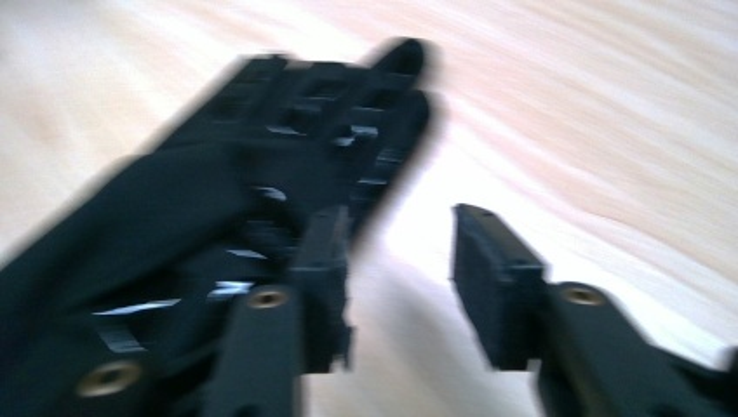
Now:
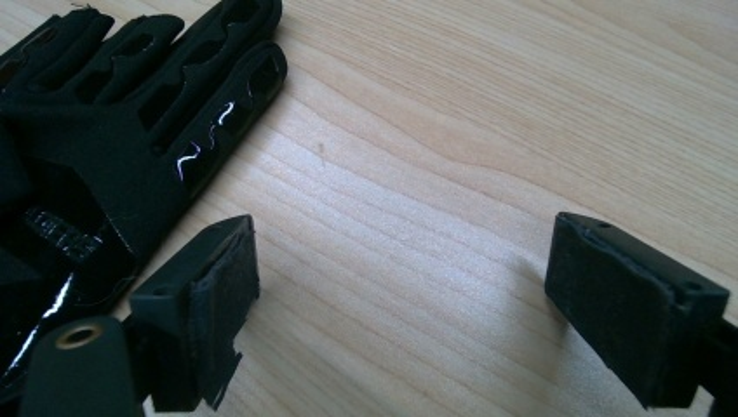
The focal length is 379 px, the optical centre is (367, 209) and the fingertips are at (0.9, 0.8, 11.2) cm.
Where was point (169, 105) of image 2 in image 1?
[347, 143]
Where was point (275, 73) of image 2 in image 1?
[426, 119]
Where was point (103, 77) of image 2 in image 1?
[297, 115]
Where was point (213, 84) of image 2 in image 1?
[380, 126]
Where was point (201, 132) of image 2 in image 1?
[371, 167]
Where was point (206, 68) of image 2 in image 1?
[374, 112]
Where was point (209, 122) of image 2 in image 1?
[377, 159]
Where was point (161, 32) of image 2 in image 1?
[333, 77]
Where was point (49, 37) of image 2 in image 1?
[261, 78]
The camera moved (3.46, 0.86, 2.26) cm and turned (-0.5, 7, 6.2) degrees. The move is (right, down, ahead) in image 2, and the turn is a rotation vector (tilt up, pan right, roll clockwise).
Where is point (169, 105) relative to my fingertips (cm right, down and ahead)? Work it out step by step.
In image 1: (347, 143)
Lens distortion: small
With the camera's turn undone = (347, 143) rotated by (0.5, -7, -6.2) degrees = (293, 144)
Parallax in x = 293 − 169 = 124 px
Pixels from centre = 293 − 367 = -74 px
Depth = (focal length × move right − pixels from centre × move ahead) / parallax = (379 × 3.46 − (-74) × 2.26) / 124 = (1311.34 − (-167.24)) / 124 = 1478.58 / 124 = 11.9 cm
Right of the camera = (x − centre x) × depth / focal length = (169 − 367) × 11.9 / 379 = -6.2 cm
Down from the camera = (y − centre y) × depth / focal length = (105 − 209) × 11.9 / 379 = -3.3 cm
From the fingertips = (right, down, depth) − fingertips = (-6.2, -3.3, 11.9) − (0.9, 0.8, 11.2) = (-7.1, -4.1, 0.7) cm
Would closing now pinch that exact spot? no
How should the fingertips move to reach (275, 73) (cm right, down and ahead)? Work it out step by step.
In image 1: (426, 119)
Lens distortion: small
With the camera's turn undone = (426, 119) rotated by (0.5, -7, -6.2) degrees = (369, 113)
Parallax in x = 369 − 275 = 94 px
Pixels from centre = 369 − 367 = 2 px
Depth = (focal length × move right − pixels from centre × move ahead) / parallax = (379 × 3.46 − 2 × 2.26) / 94 = (1311.34 − 4.52) / 94 = 1306.82 / 94 = 13.9 cm
Right of the camera = (x − centre x) × depth / focal length = (275 − 367) × 13.9 / 379 = -3.4 cm
Down from the camera = (y − centre y) × depth / focal length = (73 − 209) × 13.9 / 379 = -5.0 cm
From the fingertips = (right, down, depth) − fingertips = (-3.4, -5.0, 13.9) − (0.9, 0.8, 11.2) = (-4.3, -5.8, 2.7) cm
Would closing now pinch that exact spot? no
